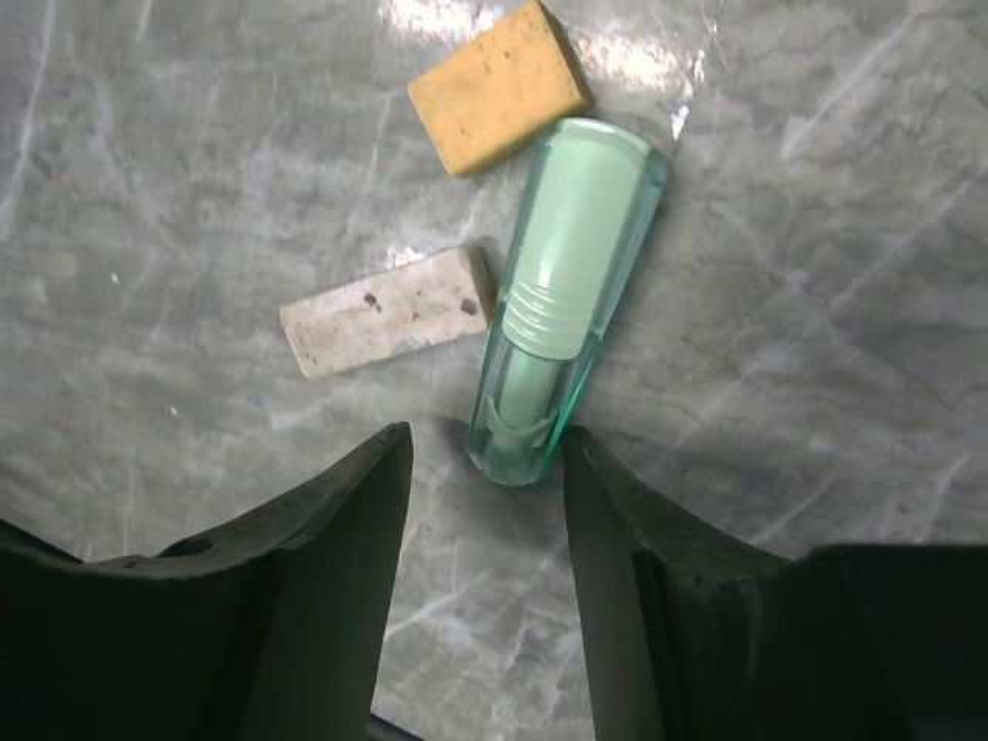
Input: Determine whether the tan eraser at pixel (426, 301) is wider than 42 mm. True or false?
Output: False.
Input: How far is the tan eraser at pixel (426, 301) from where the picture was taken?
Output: Approx. 142 mm.
